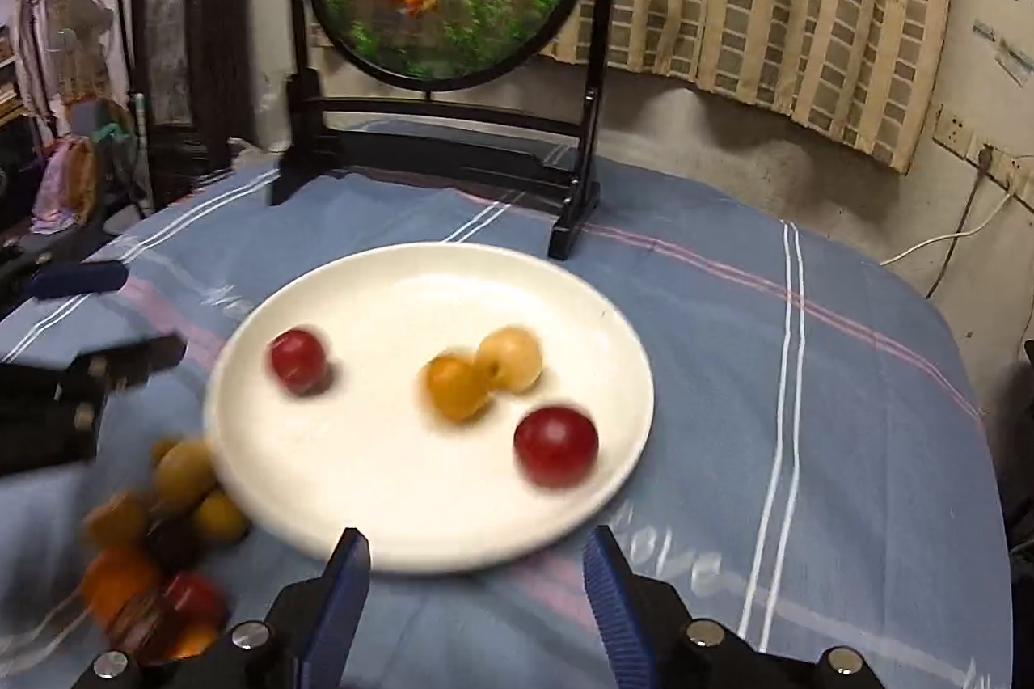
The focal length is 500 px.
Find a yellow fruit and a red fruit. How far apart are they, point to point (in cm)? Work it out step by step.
Yellow fruit: at (509, 357), depth ≈ 27.6 cm
Red fruit: at (554, 441), depth ≈ 22.9 cm
Difference in the image plane ≈ 4.8 cm
Depth difference = 27.6 - 22.9 = 4.7 cm
Total distance = √(difference in the image plane² + depth difference²) = √(4.8² + 4.7²) = 6.7 cm
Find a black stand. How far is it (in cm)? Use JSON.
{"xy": [321, 149], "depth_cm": 52.5}
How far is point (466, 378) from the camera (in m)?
0.258
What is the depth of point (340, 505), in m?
0.243
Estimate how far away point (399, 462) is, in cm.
26.3
